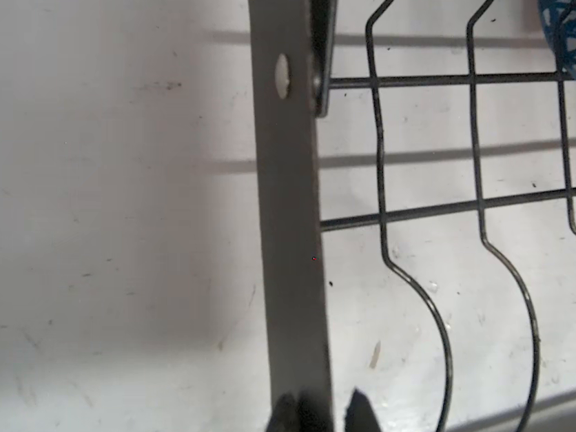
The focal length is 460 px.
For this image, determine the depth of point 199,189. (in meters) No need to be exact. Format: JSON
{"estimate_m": 0.14}
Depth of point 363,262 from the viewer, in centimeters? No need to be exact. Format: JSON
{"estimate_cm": 15}
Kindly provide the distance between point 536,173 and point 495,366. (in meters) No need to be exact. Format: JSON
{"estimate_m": 0.06}
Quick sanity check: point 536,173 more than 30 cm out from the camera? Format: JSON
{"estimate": false}
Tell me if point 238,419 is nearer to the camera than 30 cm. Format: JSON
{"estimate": true}
